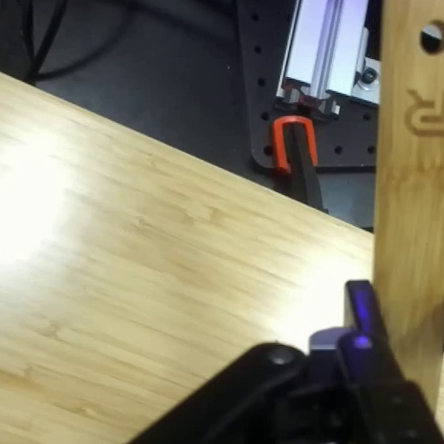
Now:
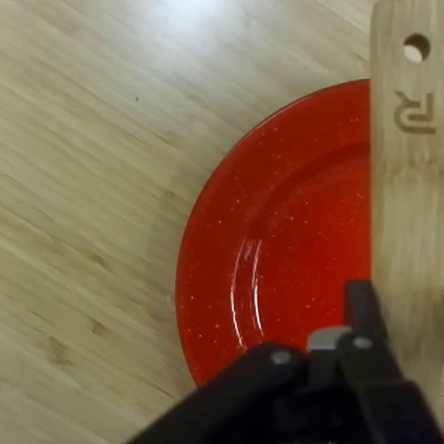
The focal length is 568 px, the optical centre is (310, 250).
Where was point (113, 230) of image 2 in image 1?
out of view
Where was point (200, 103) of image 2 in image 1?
out of view
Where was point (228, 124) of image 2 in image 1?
out of view
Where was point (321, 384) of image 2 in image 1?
on the gripper
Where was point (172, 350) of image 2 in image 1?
out of view
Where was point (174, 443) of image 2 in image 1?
on the gripper
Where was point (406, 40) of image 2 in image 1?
moved
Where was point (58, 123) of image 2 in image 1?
out of view
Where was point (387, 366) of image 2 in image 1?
on the gripper
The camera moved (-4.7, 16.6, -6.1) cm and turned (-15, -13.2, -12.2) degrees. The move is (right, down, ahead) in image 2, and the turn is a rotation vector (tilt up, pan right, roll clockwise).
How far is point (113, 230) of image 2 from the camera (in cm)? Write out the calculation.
Same point in image 1: out of view, so can't triangulate
Depth by eye ≈ 35.6 cm
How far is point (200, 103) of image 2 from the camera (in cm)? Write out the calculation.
Same point in image 1: out of view, so can't triangulate
Depth by eye ≈ 35.2 cm
